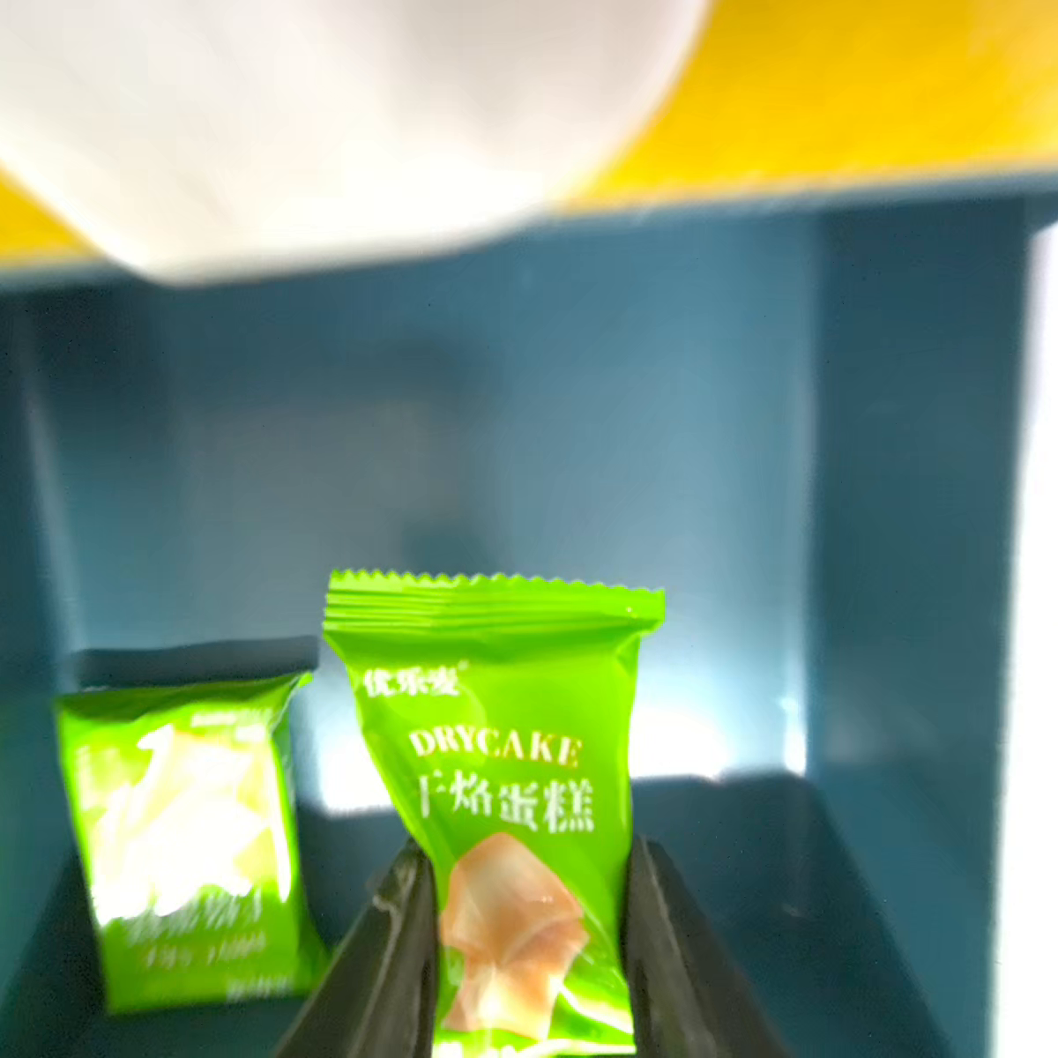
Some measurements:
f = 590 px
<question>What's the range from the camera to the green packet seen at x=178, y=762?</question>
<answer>Around 13 cm.</answer>
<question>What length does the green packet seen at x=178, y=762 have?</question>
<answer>About 7 cm.</answer>
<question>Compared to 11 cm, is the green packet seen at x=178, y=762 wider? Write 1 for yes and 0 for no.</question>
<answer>0</answer>
